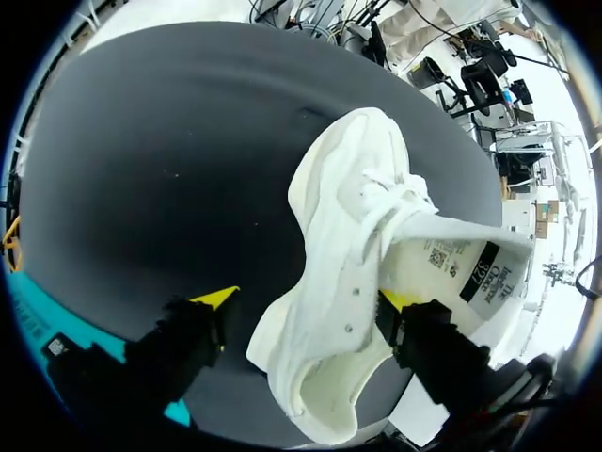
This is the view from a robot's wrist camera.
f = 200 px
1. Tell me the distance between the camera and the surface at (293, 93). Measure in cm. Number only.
17.8
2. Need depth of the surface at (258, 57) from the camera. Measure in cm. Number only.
16.3
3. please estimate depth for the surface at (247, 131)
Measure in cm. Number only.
16.5
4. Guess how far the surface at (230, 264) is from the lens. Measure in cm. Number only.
16.4
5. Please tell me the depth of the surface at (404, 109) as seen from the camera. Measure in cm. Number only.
23.1
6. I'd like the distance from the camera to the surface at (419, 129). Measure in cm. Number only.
24.1
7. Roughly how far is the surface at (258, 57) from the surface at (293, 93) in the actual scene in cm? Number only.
6.7
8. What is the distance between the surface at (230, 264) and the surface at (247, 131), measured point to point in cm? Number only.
12.2
